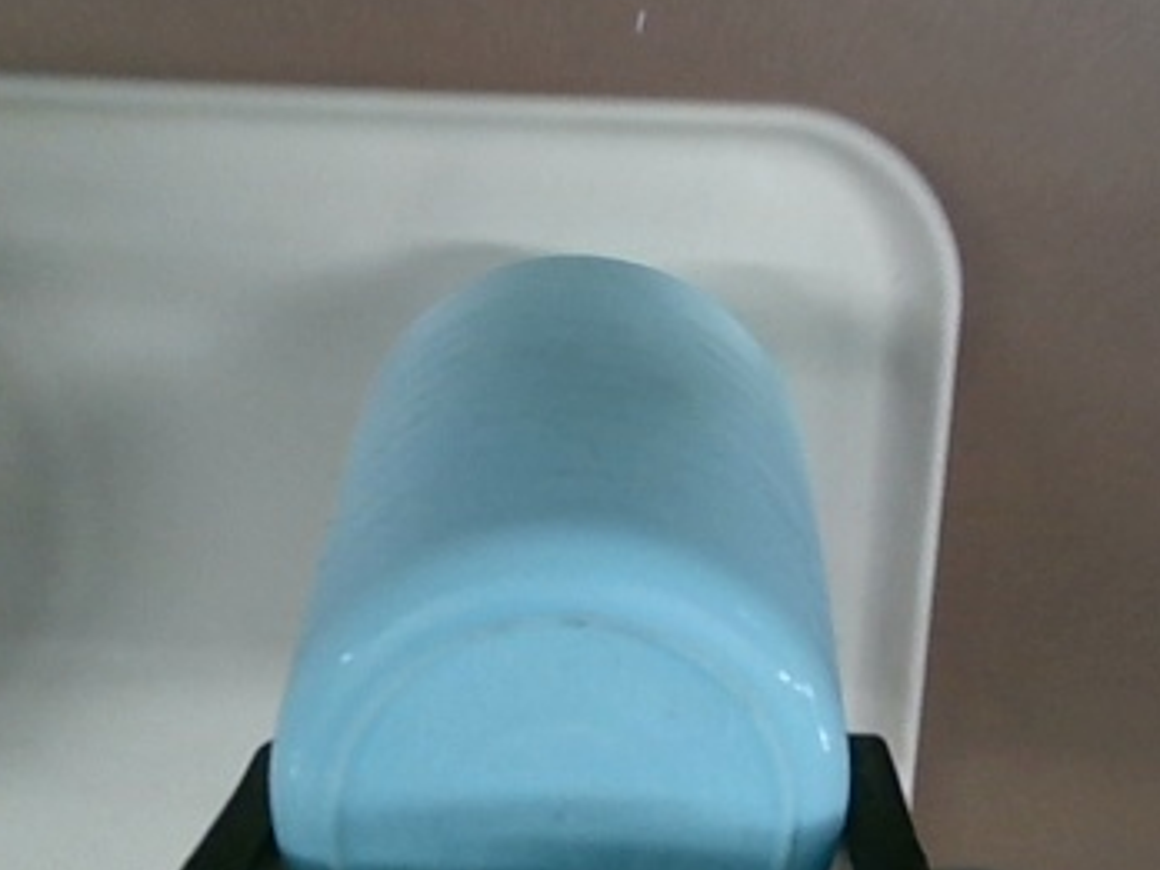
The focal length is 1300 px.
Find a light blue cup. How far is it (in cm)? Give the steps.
Location: (561, 775)
Edge pixels: (318, 586), (841, 724)
Apparent size = sqrt((841 - 318)^2 + (724 - 586)^2) = 541 px
Actual size ≈ 5.5 cm
Distance = focal length * actual size / apparent size = 1300 * 5.5 / 541 = 13.2 cm
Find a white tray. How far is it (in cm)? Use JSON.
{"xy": [101, 311], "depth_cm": 23.0}
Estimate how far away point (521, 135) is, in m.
0.227
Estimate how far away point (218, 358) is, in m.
0.233
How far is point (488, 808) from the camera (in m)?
0.127
